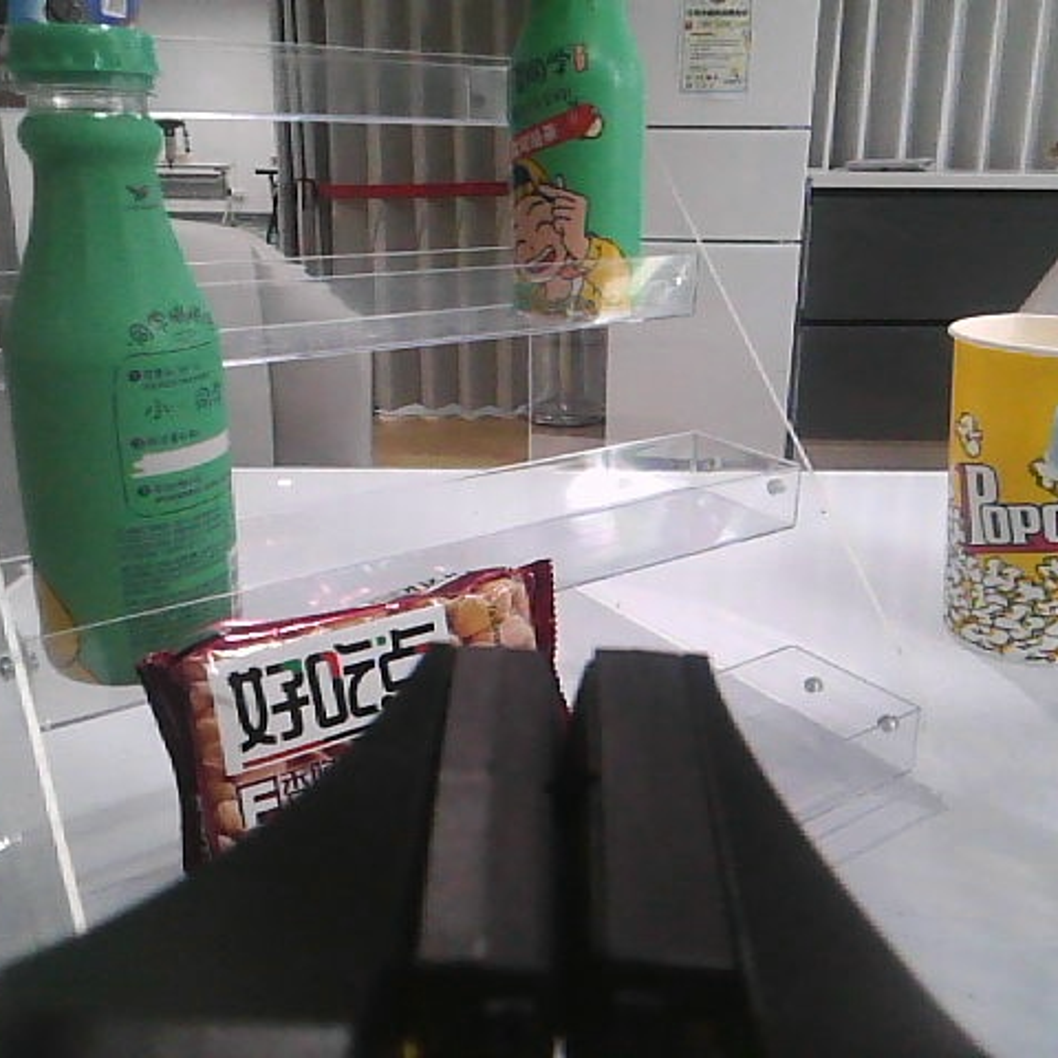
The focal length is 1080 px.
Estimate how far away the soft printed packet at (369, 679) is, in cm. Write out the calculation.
Real size ~ 13.7 cm
Endpoints: (172, 761), (551, 605)
Size in pixels = sqrt((551 - 172)**2 + (761 - 605)**2) = 410 px
Depth = focal length * real size / size in pixels = 1080 * 13.7 / 410 = 36.1 cm
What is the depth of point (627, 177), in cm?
51.2
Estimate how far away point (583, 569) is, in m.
0.452
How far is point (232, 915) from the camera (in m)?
0.067
